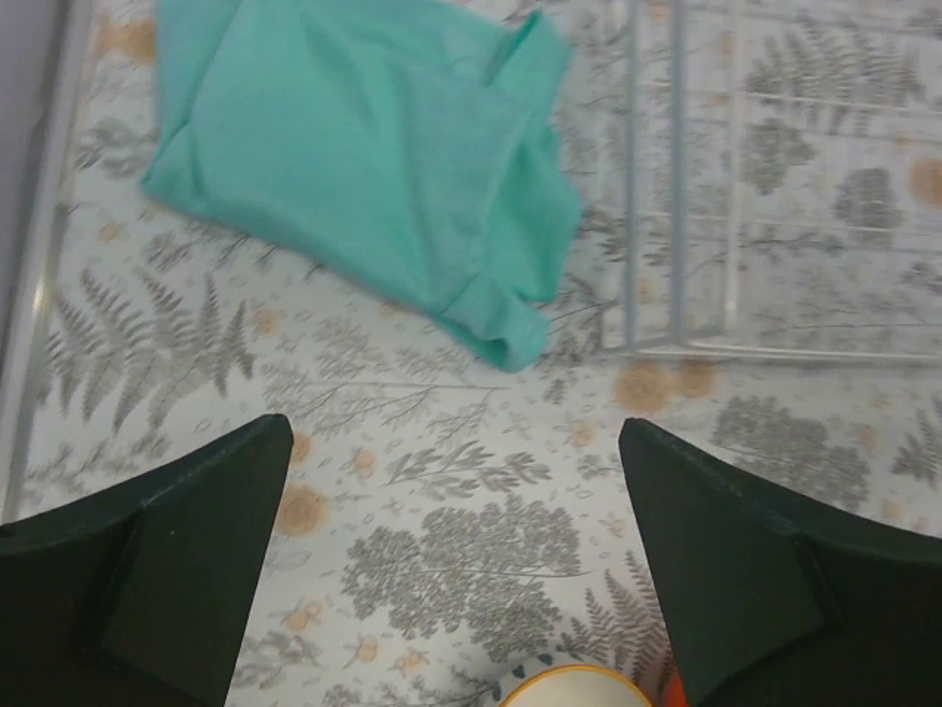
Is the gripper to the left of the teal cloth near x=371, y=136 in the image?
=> no
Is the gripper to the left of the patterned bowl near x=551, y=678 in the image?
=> yes
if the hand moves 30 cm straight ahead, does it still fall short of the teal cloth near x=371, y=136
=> no
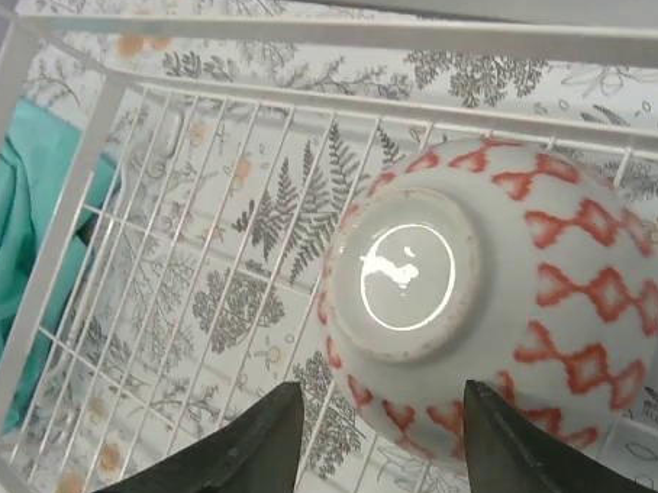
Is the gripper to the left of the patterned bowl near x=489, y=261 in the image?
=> yes
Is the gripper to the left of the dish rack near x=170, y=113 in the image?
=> no
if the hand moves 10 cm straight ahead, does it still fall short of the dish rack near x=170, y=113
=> yes
